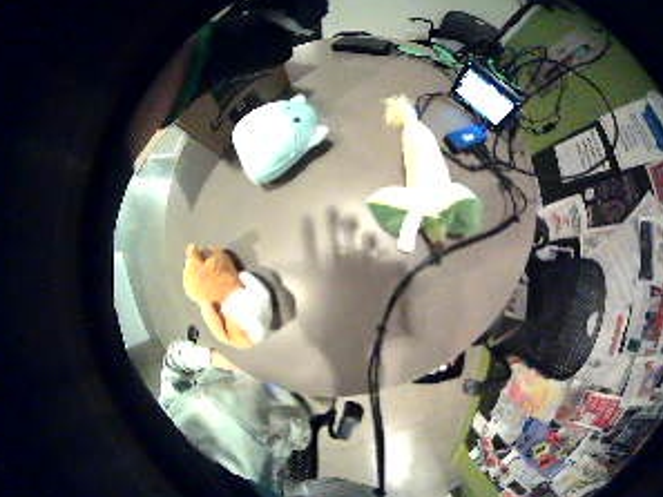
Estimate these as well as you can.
**Question:** If you measured straight from the spot at column 489, row 288 to the spot at column 260, row 359 with a ruler, what would you get (mm)? Number only.
**Answer:** 415

**Question:** What's the range from the camera to the spot at column 313, row 125 (mm)? Number only.
**Answer:** 224

**Question:** Can you tell how much farther the camera is from the spot at column 260, row 359 than from the spot at column 481, row 290 (mm)? Number only.
**Answer:** 56

**Question:** Please report the distance between the lens and the spot at column 494, row 306. Use mm. Number only.
**Answer:** 210

